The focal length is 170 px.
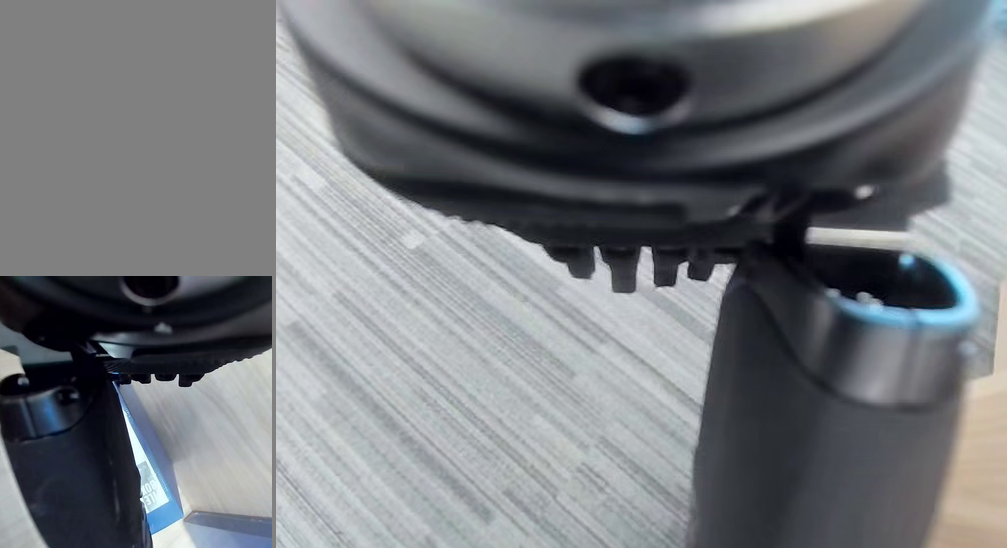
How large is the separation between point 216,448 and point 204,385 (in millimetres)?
98

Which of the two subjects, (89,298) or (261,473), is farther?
(261,473)

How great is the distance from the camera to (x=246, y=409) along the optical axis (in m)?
0.207

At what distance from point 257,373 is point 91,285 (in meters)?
0.205

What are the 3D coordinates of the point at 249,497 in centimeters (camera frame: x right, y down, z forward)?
(16.4, 12.4, 24.1)

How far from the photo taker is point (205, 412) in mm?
256

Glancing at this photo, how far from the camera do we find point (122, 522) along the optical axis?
6.7cm

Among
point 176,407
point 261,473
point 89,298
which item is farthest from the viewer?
point 176,407

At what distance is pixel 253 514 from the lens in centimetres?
24.4

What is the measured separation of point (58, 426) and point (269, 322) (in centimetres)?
6.4

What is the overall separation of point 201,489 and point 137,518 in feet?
0.934

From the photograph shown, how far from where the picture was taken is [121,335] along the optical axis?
0.049m

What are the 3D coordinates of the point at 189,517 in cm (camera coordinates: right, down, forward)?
(11.1, 21.9, 34.8)

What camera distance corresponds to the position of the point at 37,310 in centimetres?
4.4

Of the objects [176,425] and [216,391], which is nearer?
[216,391]

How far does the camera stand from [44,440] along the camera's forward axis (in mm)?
50

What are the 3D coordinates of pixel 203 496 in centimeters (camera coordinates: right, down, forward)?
(12.8, 16.0, 31.9)

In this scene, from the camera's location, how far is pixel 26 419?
0.045 meters

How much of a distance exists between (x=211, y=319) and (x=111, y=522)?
0.238 ft

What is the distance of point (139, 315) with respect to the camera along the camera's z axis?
44mm

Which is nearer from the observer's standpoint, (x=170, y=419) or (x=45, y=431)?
(x=45, y=431)

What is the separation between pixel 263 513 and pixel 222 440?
0.372 feet

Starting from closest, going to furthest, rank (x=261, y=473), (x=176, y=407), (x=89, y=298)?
1. (x=89, y=298)
2. (x=261, y=473)
3. (x=176, y=407)
